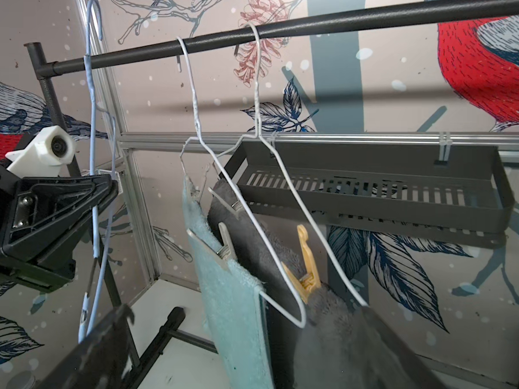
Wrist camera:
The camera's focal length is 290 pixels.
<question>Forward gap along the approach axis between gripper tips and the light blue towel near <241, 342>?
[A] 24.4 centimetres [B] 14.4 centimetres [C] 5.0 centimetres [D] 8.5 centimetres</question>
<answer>[B] 14.4 centimetres</answer>
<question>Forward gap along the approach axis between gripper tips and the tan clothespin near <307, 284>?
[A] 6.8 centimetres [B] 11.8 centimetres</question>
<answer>[B] 11.8 centimetres</answer>
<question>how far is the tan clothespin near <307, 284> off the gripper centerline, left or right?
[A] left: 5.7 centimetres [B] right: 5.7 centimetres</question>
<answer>[B] right: 5.7 centimetres</answer>
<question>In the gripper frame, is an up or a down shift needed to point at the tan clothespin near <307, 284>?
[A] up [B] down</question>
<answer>[B] down</answer>
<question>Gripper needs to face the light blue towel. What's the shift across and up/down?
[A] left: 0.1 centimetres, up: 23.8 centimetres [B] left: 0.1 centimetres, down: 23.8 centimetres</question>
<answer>[B] left: 0.1 centimetres, down: 23.8 centimetres</answer>
